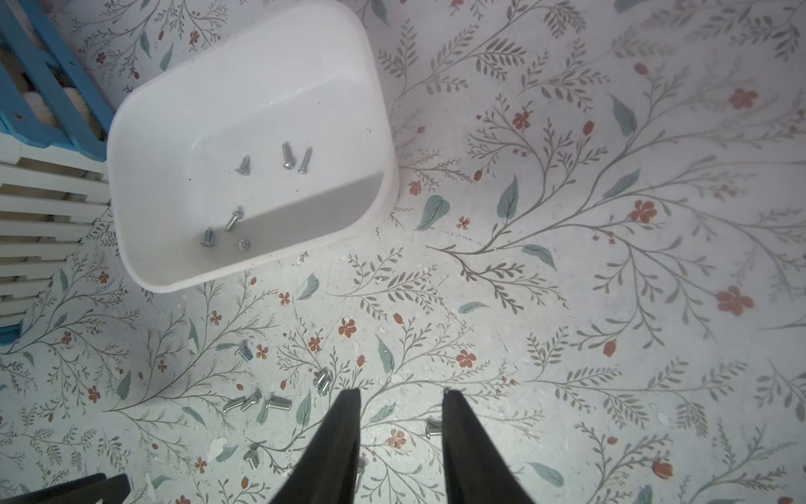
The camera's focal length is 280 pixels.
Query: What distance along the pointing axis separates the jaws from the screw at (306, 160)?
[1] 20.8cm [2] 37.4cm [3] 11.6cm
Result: [1] 20.8cm
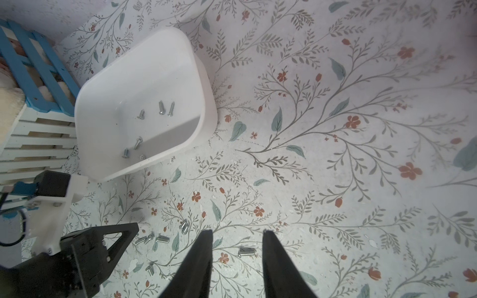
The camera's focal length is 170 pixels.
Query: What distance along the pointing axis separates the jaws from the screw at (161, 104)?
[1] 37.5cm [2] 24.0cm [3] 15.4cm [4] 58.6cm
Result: [2] 24.0cm
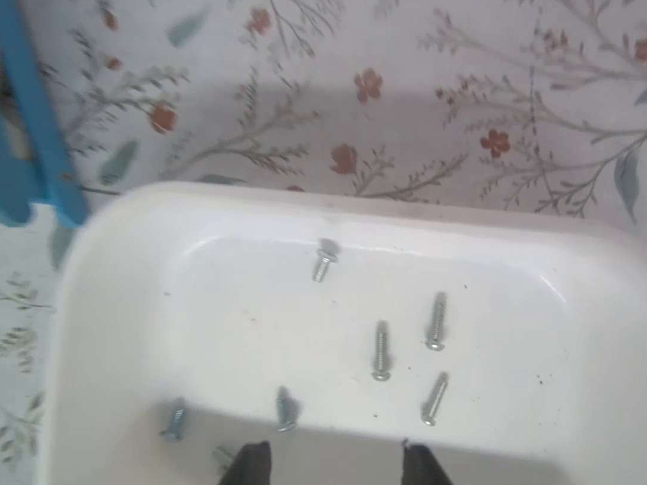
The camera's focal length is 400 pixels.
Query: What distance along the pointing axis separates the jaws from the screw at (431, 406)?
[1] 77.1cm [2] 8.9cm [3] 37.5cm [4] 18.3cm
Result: [2] 8.9cm
